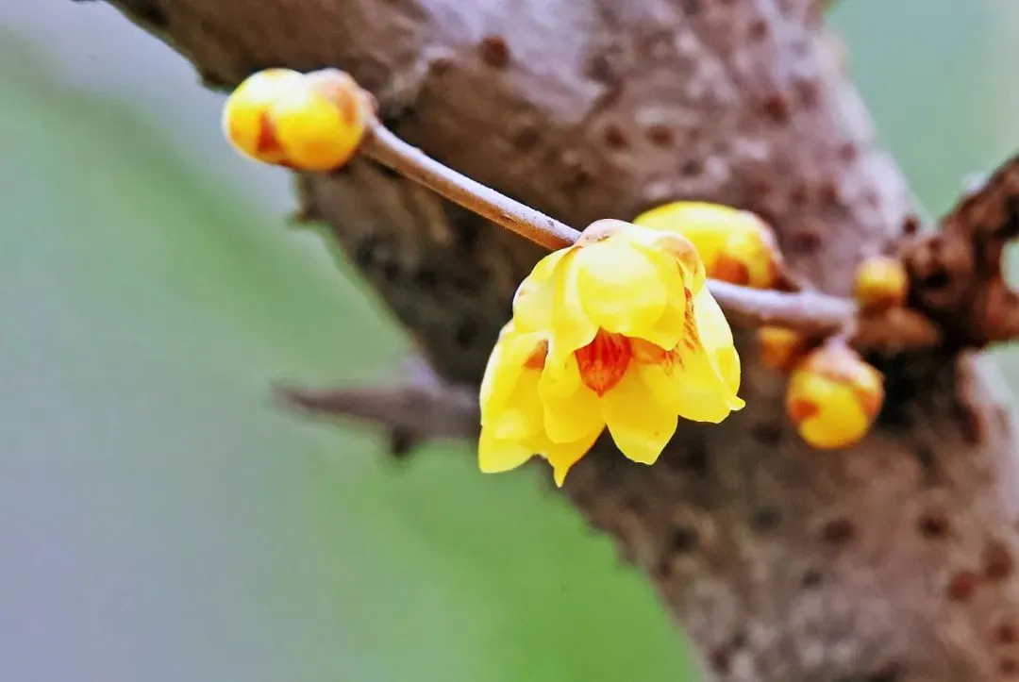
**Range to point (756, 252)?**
139 millimetres.

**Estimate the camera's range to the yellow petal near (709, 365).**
103 millimetres.

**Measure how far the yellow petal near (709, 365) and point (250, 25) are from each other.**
62 millimetres.

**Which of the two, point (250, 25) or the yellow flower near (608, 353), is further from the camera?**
Point (250, 25).

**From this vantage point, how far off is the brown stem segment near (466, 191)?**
107 millimetres.

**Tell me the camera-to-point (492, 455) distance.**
108 millimetres.

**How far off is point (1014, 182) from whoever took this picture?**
137 millimetres.

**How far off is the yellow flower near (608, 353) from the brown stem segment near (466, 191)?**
16 millimetres.

